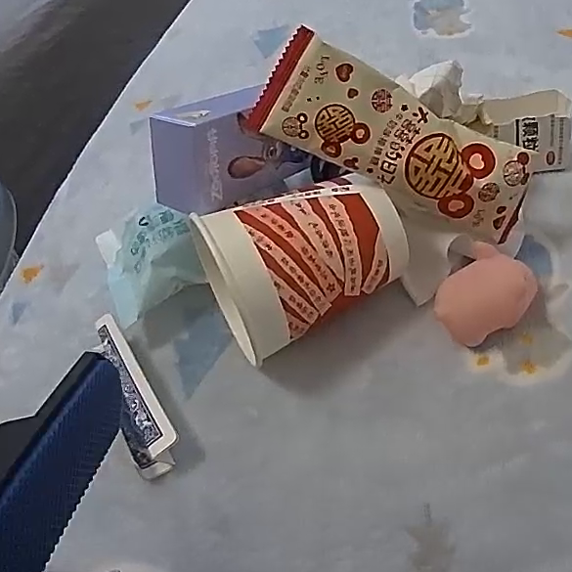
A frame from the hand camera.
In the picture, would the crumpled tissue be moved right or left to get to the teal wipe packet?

Left

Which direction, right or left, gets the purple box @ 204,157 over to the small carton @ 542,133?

Right

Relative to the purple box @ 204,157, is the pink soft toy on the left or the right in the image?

Right

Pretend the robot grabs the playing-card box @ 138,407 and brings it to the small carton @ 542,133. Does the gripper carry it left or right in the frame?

Right

